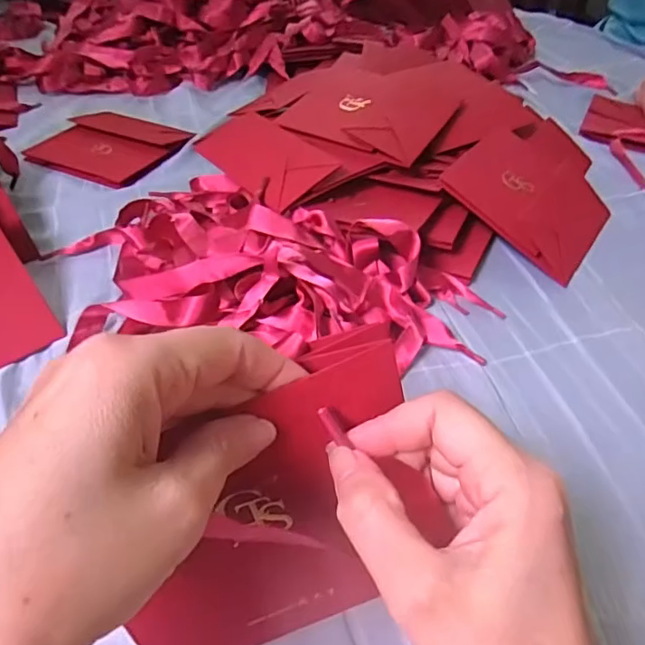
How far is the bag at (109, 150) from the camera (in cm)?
59.6
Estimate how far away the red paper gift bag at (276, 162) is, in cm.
47.7
